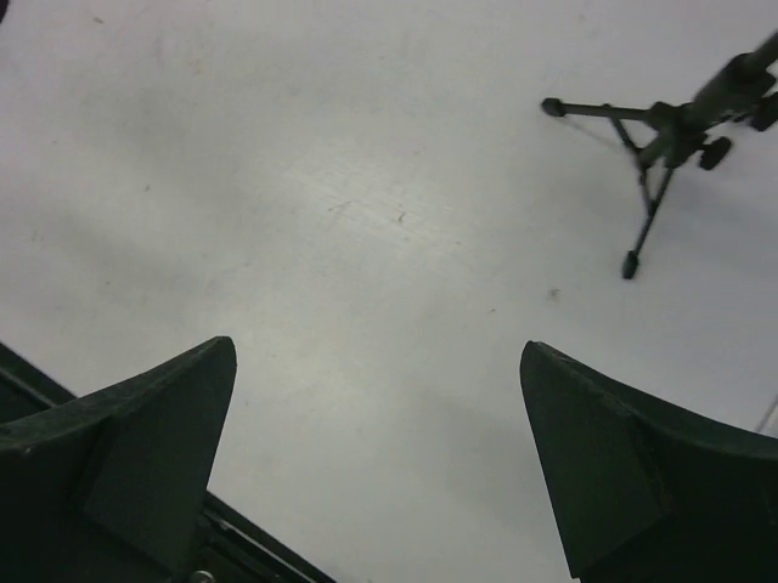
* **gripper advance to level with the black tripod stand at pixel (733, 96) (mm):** 139
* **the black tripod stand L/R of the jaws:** right
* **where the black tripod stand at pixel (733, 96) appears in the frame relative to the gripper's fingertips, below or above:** above
